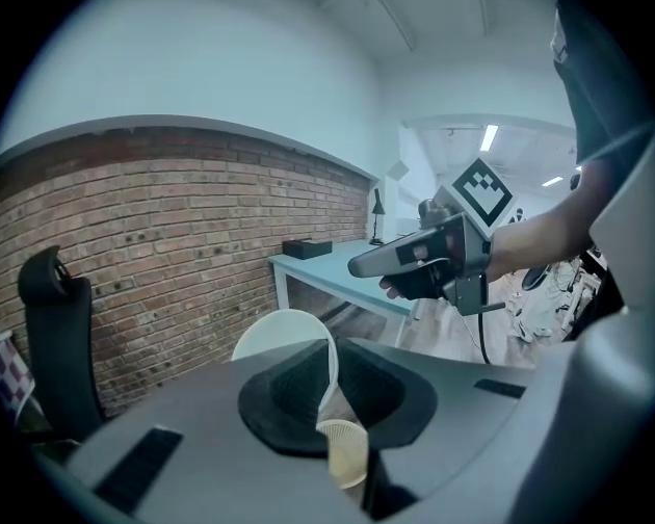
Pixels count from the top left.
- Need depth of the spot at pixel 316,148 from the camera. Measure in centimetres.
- ~84.9 centimetres
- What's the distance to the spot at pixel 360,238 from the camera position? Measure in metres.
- ~1.701 metres
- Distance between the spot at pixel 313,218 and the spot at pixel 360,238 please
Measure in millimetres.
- ~730 millimetres
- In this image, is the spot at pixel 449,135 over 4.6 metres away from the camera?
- Nope
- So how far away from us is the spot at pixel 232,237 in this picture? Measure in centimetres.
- ~74.4 centimetres
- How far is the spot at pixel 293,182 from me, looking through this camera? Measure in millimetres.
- ~948 millimetres
